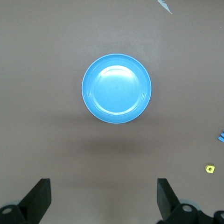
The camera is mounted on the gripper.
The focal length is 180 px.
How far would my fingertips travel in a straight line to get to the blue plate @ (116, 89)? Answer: 389 mm
